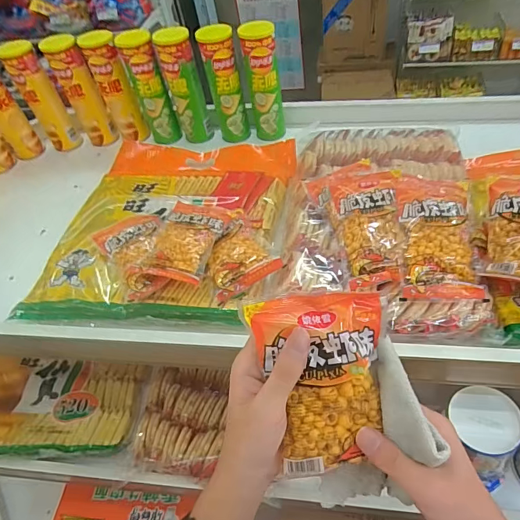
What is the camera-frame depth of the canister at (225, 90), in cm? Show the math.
Edges: (212, 24), (233, 143)
Actual span parallel to the image plane: about 25.4 cm
Span in pixels = sqrt((233 - 212)^2 + (143 - 24)^2) = 121 px
Focal length: about 390 px
Depth = focal length * actual span / span in pixels = 390 * 25.4 / 121 = 81.9 cm
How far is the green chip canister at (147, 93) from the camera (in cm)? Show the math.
Edges: (129, 30), (173, 143)
Actual span parallel to the image plane: about 26.1 cm
Span in pixels = sqrt((173 - 129)^2 + (143 - 30)^2) = 121 px
Depth = focal length * actual span / span in pixels = 390 * 26.1 / 121 = 84.1 cm
